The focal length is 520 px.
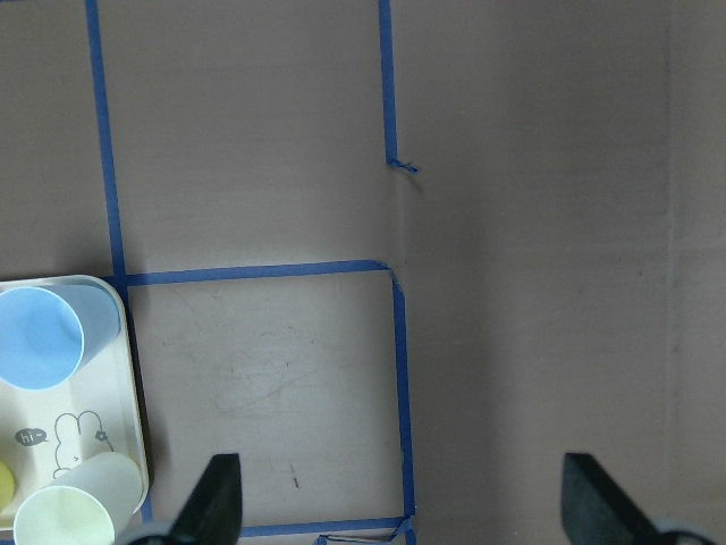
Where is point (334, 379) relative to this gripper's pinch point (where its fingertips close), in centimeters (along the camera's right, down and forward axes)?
(-4.2, 3.7, 30.3)

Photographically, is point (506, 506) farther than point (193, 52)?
Yes

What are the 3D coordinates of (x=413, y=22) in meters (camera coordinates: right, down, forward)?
(0.037, -0.205, 0.430)

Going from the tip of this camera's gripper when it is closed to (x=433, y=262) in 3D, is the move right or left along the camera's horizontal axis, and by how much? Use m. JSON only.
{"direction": "right", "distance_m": 0.045}

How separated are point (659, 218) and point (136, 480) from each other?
1.654 feet

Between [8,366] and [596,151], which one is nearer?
[8,366]

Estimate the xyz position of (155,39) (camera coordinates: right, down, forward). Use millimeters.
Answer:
(-173, -191, 429)

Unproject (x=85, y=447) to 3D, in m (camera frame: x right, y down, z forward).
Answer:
(-0.254, 0.158, 0.470)

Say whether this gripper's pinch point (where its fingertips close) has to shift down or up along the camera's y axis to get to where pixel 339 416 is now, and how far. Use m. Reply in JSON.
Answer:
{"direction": "down", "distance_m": 0.070}

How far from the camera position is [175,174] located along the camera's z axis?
44.1 cm

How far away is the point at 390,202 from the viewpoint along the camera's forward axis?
17.57 inches

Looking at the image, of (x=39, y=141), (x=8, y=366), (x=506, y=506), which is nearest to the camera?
(x=8, y=366)

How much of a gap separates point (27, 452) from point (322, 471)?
26.6 centimetres

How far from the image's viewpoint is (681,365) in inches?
18.41

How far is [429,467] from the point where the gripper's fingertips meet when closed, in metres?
0.34

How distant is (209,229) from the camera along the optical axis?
447 mm

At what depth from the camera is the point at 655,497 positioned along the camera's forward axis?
482 mm

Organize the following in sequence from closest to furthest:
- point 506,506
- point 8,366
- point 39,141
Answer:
point 8,366, point 39,141, point 506,506

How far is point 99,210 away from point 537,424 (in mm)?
425

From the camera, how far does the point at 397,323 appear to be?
45.8 cm

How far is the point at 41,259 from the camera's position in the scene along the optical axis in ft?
1.48

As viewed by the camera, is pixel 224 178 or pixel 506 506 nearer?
pixel 224 178

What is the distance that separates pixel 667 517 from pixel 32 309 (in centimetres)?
59.1

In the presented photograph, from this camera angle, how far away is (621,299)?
45.9cm

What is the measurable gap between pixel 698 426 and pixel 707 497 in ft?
0.23

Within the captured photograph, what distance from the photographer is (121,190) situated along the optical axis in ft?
1.45

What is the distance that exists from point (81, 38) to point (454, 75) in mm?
308
